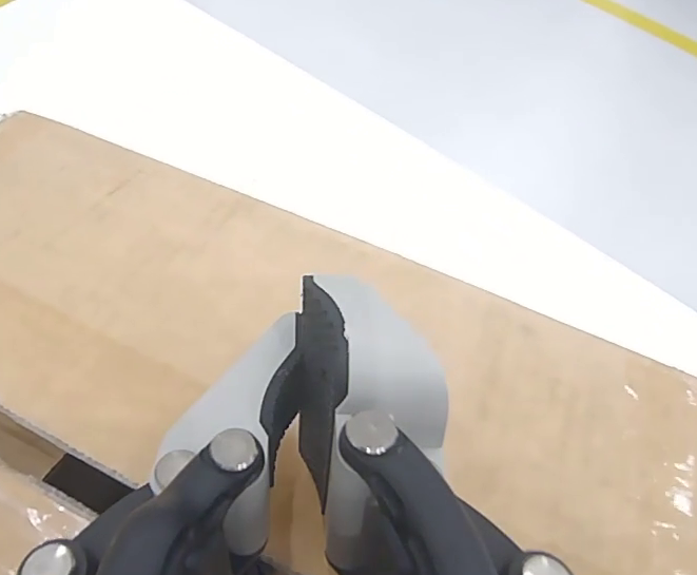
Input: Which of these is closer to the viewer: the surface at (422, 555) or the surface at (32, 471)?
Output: the surface at (422, 555)
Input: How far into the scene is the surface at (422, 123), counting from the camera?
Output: 55.0 in
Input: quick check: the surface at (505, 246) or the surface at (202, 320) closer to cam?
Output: the surface at (202, 320)
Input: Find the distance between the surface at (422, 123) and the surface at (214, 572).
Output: 56.0 in
